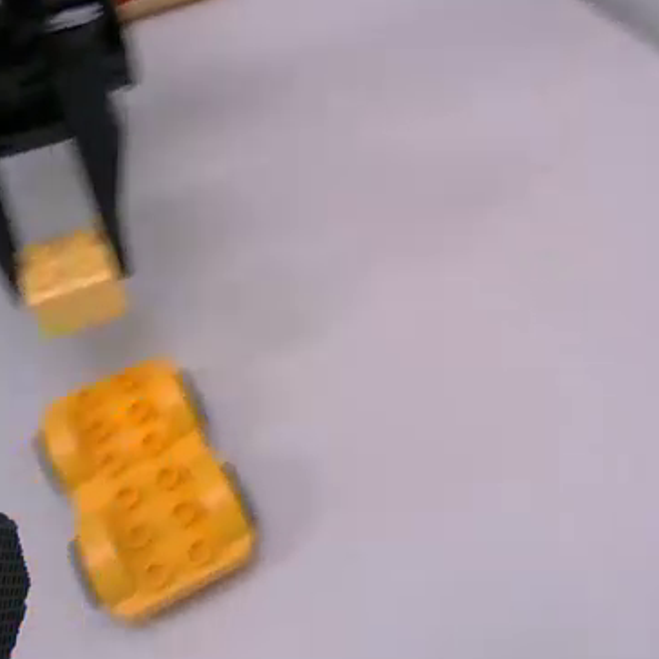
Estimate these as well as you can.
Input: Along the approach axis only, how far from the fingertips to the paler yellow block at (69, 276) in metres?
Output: roughly 0.158 m
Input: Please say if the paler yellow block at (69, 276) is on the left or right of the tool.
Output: left
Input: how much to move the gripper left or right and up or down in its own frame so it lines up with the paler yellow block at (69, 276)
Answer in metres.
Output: left: 0.104 m / down: 0.033 m
